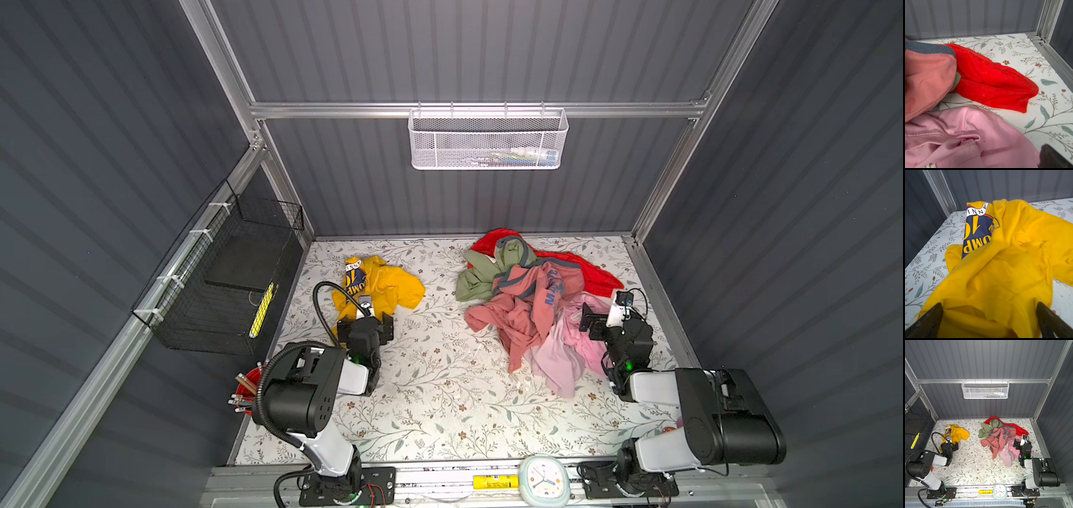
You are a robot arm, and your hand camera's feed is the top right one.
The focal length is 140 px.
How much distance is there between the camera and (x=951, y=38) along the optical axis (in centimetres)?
41.8

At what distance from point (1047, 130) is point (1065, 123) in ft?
0.114

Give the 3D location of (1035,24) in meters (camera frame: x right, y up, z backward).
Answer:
(0.161, 0.196, -0.493)

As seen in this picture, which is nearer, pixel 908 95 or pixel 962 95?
pixel 908 95

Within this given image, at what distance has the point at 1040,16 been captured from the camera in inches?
18.72

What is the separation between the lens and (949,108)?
0.230 metres

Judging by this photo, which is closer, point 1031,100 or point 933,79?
point 933,79

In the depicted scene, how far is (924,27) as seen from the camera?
41.9cm

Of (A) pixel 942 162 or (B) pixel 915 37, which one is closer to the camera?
(A) pixel 942 162

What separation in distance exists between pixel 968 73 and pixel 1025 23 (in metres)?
0.326

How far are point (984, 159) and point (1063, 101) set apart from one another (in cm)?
18.2

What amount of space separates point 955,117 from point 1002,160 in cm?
8.6

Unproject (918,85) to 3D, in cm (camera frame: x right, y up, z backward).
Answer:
(-9.7, -0.2, -18.1)

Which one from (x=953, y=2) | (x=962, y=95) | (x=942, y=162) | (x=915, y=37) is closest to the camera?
(x=942, y=162)

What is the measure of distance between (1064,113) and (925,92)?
227mm

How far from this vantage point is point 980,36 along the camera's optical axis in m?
0.432

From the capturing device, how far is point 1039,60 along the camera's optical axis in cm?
35.8

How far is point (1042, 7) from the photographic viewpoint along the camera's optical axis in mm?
458

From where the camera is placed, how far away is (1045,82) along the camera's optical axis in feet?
1.000

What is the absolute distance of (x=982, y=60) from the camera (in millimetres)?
276

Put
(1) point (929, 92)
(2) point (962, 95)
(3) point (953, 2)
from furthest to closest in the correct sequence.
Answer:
(3) point (953, 2) > (2) point (962, 95) > (1) point (929, 92)

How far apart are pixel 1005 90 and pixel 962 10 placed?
29.9cm

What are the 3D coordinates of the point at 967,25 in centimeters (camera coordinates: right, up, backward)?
(-7.3, 18.4, -44.5)
